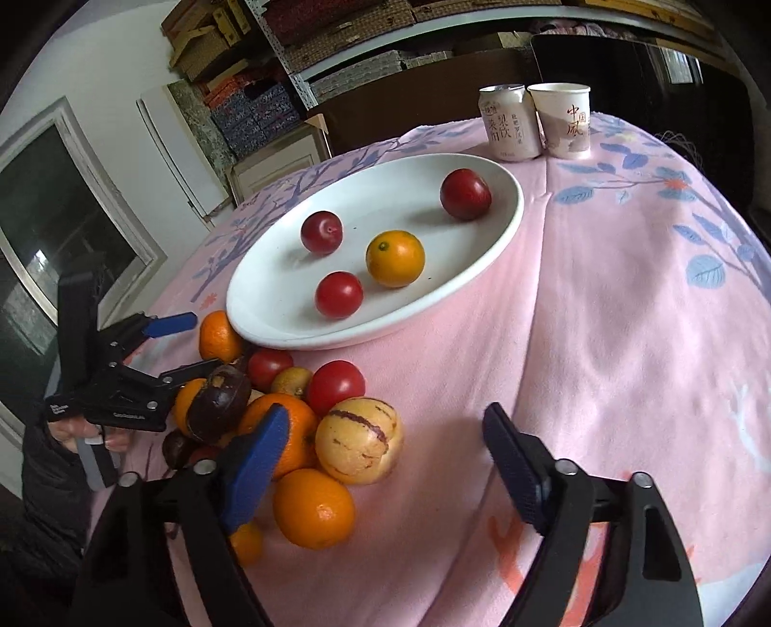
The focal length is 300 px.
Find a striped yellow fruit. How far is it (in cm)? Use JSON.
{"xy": [359, 439], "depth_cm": 10.5}
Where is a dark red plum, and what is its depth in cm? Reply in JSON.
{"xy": [321, 233], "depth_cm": 23.9}
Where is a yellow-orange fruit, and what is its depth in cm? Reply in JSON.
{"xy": [395, 257], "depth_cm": 17.6}
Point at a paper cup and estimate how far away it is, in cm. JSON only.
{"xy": [564, 120], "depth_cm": 21.0}
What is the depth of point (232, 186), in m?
1.308
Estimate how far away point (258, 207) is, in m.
0.546
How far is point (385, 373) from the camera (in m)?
0.165
